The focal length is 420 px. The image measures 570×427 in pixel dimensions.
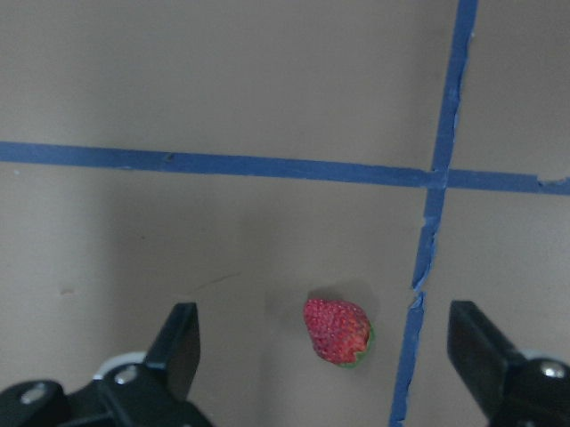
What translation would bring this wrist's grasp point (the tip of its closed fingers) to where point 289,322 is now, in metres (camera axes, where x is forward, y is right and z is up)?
(0.070, -0.013, -0.022)

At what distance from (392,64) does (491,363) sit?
14.5cm

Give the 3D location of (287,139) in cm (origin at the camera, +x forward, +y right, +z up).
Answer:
(20.7, -0.3, 3.6)

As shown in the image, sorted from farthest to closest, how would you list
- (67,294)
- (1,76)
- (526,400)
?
(67,294) > (1,76) > (526,400)

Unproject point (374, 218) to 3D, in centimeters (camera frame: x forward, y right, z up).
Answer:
(21.9, 4.3, -0.3)

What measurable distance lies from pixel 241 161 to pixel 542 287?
182 mm

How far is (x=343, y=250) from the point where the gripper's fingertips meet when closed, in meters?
0.067

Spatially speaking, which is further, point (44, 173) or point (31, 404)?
point (44, 173)

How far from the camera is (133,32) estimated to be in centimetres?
19.2

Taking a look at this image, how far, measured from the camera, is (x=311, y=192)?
0.214m

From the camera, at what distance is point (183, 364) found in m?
0.126

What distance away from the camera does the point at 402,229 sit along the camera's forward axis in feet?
0.727

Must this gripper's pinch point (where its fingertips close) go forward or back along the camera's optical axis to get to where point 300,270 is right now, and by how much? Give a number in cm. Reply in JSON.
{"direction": "forward", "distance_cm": 6.4}

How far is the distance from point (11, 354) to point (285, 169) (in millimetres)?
177

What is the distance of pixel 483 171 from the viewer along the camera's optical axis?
217 millimetres

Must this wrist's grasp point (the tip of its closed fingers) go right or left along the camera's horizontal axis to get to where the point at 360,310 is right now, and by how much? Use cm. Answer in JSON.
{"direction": "right", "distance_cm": 2.4}

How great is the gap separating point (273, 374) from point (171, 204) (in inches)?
4.40

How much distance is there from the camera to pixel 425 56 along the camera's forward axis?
0.665 ft

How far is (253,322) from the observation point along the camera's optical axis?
8.96 inches

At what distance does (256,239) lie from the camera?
0.217m

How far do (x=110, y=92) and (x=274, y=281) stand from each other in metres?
0.124

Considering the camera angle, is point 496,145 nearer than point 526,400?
No

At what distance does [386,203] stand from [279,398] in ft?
0.419

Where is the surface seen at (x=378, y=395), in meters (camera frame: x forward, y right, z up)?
(0.243, 0.050, -0.107)

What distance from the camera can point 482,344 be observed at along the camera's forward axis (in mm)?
117

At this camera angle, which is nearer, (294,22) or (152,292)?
(294,22)

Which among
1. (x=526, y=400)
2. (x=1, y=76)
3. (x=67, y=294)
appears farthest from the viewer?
(x=67, y=294)
